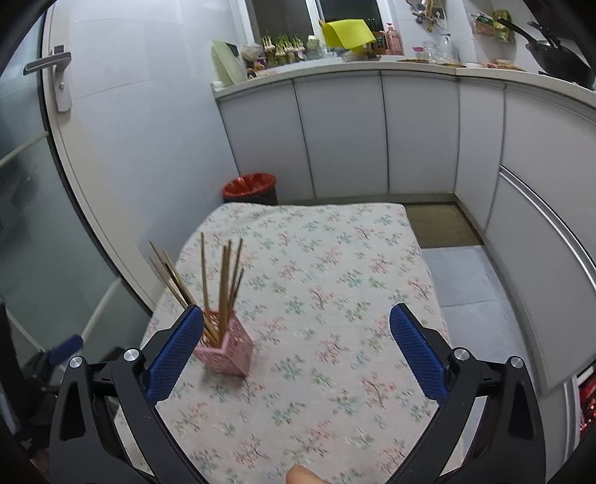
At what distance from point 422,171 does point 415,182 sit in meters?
0.08

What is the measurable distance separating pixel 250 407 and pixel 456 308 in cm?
73.2

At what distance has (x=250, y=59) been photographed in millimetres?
1205

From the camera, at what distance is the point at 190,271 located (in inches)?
22.04

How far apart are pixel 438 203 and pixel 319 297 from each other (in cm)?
108.7

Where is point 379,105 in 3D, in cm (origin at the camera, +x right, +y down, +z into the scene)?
(37.6, -63.6, 87.8)

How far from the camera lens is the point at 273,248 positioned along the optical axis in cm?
58.8

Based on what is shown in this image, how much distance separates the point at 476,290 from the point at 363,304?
627mm

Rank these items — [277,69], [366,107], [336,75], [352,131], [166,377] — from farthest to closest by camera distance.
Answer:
[277,69], [352,131], [366,107], [336,75], [166,377]

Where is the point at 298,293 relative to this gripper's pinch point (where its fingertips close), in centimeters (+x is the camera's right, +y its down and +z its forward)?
(-0.1, 6.7, 33.3)

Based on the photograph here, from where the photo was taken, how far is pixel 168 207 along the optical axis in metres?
0.72

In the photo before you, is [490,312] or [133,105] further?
[490,312]

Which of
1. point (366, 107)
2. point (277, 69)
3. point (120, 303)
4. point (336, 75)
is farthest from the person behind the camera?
point (277, 69)

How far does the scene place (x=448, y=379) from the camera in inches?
2.28

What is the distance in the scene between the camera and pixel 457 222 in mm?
996

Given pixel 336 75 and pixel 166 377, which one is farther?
pixel 336 75

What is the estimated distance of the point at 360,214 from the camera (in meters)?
0.63

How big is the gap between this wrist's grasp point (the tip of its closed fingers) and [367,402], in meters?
0.26

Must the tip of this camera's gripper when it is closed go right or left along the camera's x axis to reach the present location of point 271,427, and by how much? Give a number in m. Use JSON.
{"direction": "left", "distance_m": 0.040}

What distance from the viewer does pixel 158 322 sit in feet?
1.46

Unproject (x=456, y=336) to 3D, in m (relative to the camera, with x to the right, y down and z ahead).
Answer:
(0.514, 0.304, 0.570)

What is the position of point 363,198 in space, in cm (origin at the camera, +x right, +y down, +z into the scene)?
(35.5, -24.5, 119.9)

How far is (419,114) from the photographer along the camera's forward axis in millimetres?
857

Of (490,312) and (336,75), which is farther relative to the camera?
(336,75)

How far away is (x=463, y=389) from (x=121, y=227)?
22.90 inches

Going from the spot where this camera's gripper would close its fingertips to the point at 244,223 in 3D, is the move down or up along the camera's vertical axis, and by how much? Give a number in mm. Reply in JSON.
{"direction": "up", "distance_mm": 96}

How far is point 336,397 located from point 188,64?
1240 millimetres
